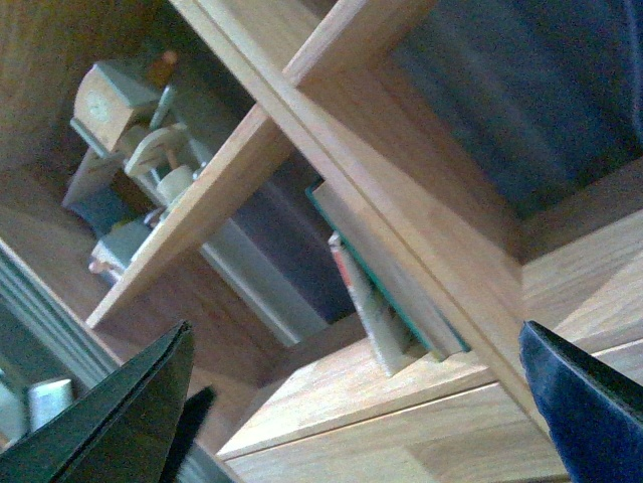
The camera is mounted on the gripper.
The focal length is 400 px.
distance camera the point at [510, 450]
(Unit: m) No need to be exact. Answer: about 0.43 m
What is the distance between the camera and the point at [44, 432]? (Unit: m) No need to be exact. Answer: about 0.06 m
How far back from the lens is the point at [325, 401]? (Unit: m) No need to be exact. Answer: about 0.60 m
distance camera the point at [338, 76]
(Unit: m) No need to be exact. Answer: about 0.42 m
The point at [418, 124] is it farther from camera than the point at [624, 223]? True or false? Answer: true
